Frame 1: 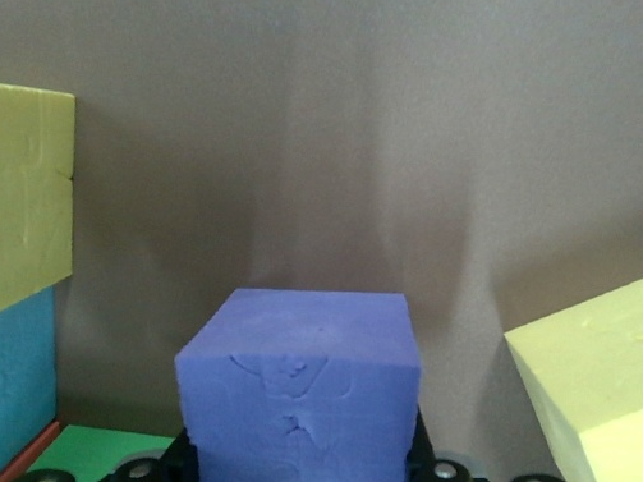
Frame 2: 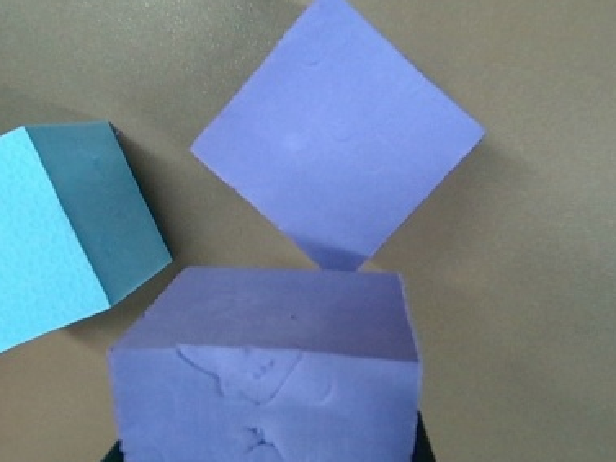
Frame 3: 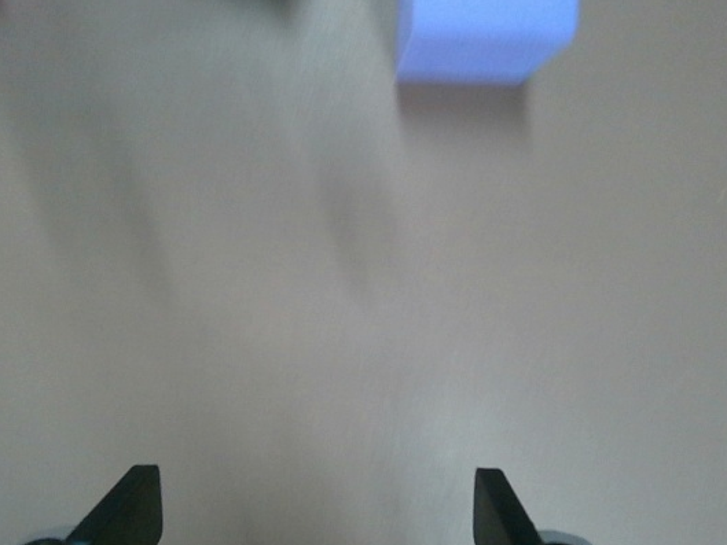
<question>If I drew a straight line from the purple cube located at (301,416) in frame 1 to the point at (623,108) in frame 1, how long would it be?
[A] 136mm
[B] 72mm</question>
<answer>[A]</answer>
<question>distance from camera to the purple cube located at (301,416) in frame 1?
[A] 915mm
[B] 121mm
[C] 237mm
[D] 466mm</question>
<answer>[B]</answer>
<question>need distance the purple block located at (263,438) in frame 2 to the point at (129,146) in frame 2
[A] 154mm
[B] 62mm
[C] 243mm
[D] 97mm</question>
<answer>[A]</answer>
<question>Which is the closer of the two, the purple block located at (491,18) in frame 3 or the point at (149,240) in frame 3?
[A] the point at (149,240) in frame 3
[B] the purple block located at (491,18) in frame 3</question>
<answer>[B]</answer>
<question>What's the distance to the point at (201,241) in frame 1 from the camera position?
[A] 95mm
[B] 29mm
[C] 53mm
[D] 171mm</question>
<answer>[D]</answer>
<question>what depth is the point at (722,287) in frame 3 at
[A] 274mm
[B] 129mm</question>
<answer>[A]</answer>
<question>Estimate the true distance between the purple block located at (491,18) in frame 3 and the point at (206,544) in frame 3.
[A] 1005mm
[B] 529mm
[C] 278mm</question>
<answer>[C]</answer>
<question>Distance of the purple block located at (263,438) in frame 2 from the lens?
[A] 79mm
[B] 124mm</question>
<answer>[B]</answer>
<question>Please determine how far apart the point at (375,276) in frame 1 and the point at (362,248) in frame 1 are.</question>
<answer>11mm.</answer>
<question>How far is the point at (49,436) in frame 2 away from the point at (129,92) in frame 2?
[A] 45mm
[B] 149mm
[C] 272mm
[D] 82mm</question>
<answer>[B]</answer>
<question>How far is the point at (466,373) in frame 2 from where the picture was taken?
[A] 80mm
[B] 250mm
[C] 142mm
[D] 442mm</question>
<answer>[B]</answer>
